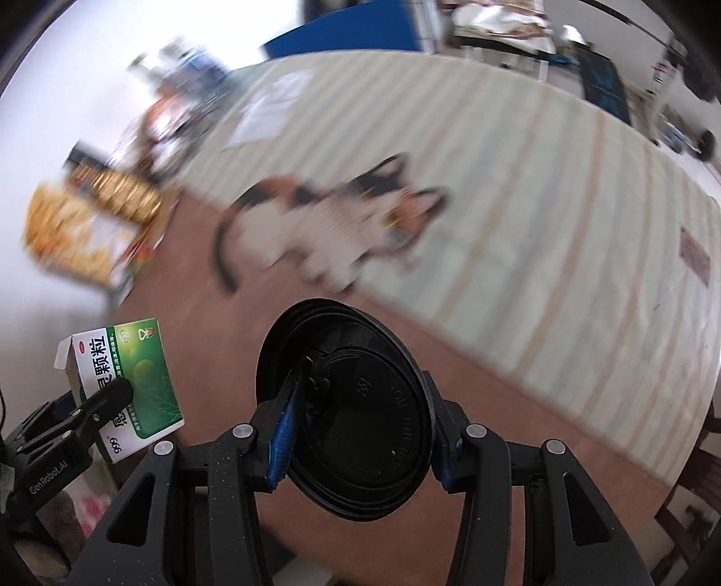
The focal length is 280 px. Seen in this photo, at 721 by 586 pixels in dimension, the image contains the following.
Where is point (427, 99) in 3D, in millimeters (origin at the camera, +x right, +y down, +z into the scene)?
(92, -270, 282)

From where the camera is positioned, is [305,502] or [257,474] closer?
[257,474]

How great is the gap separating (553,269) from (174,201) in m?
0.583

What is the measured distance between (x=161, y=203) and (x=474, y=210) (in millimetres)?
558

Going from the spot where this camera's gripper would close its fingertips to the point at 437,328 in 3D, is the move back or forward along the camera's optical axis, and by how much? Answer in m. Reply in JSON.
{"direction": "forward", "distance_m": 0.103}

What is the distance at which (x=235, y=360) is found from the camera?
29.8 centimetres

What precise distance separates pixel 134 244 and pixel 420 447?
0.611m

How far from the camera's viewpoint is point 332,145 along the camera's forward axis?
0.312m

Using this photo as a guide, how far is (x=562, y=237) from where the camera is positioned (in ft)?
0.676

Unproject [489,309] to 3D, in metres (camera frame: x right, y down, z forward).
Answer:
(0.113, 0.003, 0.220)

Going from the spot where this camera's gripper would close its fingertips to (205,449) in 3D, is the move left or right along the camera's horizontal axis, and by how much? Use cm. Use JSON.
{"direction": "left", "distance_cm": 4.9}

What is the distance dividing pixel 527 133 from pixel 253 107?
46.6 cm

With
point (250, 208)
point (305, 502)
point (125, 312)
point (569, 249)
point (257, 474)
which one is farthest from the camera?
point (125, 312)

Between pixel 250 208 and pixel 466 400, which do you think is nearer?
pixel 466 400

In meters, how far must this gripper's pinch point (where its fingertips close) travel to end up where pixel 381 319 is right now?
0.126

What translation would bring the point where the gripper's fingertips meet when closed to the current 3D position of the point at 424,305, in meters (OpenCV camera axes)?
(0.057, -0.037, 0.111)

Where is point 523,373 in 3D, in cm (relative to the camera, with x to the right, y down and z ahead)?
(14.0, 5.7, 20.0)

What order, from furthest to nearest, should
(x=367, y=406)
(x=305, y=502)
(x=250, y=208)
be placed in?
1. (x=250, y=208)
2. (x=305, y=502)
3. (x=367, y=406)

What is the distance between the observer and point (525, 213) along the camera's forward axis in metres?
0.222

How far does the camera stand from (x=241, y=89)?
44.7 cm

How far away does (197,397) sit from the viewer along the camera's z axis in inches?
12.19

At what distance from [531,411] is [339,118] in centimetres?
40.8

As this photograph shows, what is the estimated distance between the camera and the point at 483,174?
0.795ft

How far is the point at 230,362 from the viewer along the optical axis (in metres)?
0.299

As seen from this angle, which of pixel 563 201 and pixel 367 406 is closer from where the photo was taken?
pixel 367 406

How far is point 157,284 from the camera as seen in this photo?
389 millimetres

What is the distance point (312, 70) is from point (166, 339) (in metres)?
0.535
